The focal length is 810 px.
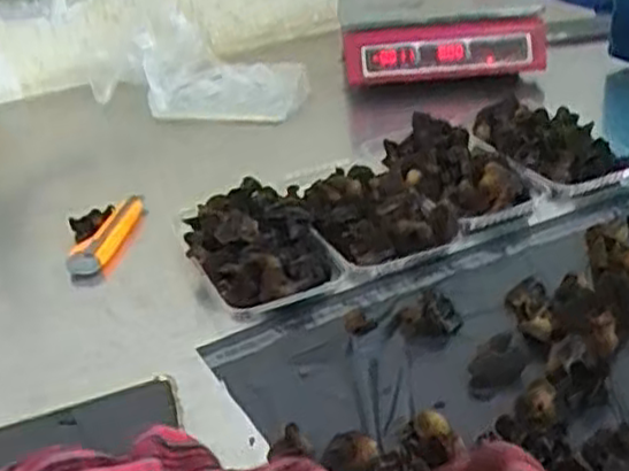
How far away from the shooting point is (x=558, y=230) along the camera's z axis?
2.728 feet

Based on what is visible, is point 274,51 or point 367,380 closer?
point 367,380

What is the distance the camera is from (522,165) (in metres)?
0.93

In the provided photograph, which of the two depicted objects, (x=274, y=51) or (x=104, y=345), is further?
(x=274, y=51)

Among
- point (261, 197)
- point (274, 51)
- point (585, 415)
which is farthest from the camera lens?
point (274, 51)

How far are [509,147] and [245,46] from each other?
658mm

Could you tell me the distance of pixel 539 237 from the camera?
2.704 ft

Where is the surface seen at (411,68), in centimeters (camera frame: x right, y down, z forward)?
(14.3, -24.8, 119.1)

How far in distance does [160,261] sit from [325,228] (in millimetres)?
178

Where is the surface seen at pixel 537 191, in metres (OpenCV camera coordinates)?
(0.242, -0.048, 0.868)

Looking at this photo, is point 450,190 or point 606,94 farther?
point 606,94

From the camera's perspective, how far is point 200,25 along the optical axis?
1.36 m

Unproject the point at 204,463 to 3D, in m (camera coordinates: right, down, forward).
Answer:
(-0.044, 0.091, 0.324)

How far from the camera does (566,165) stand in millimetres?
912

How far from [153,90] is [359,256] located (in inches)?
22.04

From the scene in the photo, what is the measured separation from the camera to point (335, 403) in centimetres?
64.2

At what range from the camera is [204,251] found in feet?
2.72

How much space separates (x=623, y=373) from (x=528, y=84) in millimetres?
674

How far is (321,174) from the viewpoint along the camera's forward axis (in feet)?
3.11

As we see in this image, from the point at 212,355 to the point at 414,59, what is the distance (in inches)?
25.63

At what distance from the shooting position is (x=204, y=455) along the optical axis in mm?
326

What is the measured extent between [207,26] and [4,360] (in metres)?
0.77

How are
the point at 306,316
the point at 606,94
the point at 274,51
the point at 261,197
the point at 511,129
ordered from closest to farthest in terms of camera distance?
the point at 306,316 → the point at 261,197 → the point at 511,129 → the point at 606,94 → the point at 274,51
